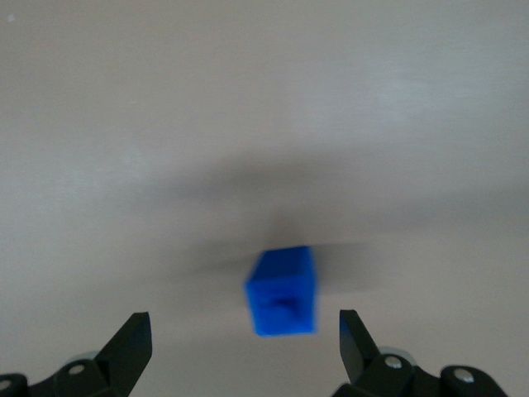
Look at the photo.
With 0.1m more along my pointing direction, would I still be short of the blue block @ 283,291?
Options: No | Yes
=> No
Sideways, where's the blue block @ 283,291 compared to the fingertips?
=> 20mm right
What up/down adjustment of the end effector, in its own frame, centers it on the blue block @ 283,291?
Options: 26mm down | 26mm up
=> 26mm down
